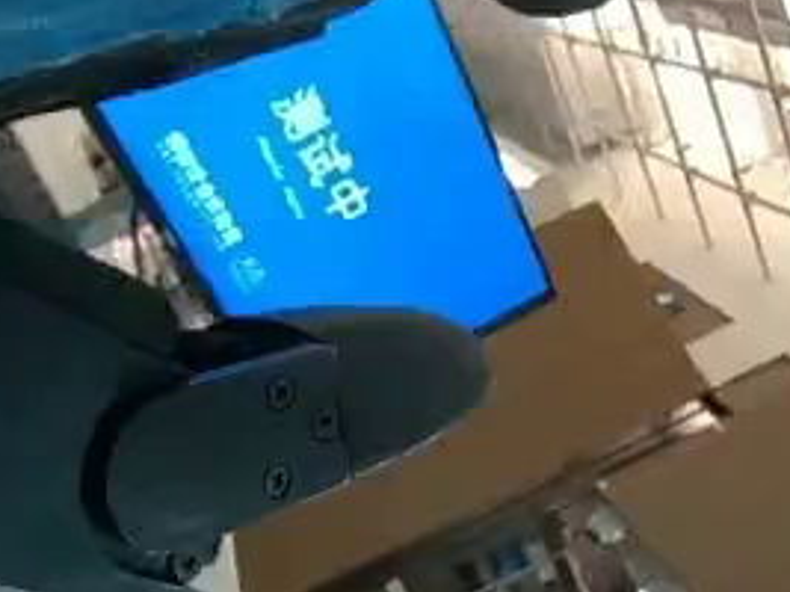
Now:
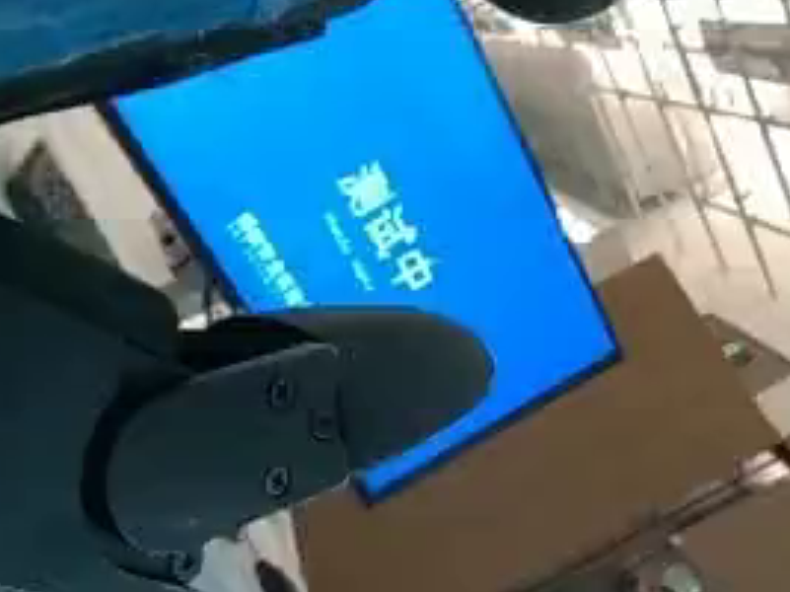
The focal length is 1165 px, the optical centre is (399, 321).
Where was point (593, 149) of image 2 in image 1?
[538, 94]
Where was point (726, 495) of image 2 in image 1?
[652, 443]
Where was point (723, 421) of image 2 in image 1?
[653, 369]
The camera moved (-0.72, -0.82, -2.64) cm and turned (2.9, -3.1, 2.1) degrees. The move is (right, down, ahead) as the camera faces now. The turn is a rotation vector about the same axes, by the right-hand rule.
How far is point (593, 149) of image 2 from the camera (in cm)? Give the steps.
Same point in image 1: (538, 94)
Lens distortion: small
With the camera's turn undone = (538, 94) rotated by (-2.9, 3.1, -2.1) degrees = (594, 147)
Disparity in y = 147 - 149 = -2 px, too small to triangulate
Depth by eye ≈ 550.9 cm
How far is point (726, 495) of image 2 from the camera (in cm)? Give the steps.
Same point in image 1: (652, 443)
Lens distortion: small
With the camera's turn undone = (652, 443) rotated by (-2.9, 3.1, -2.1) degrees = (726, 494)
Disparity in y = 494 - 495 = -1 px, too small to triangulate
Depth by eye ≈ 358.2 cm
